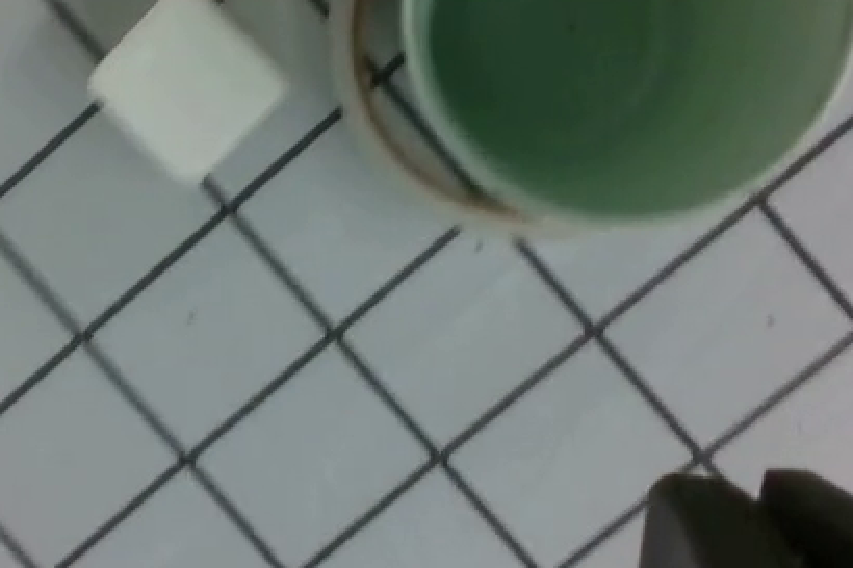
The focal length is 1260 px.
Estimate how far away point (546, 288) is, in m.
0.31
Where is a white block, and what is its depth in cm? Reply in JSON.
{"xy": [186, 84], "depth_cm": 28.8}
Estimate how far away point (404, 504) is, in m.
0.32
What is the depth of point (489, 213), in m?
0.30
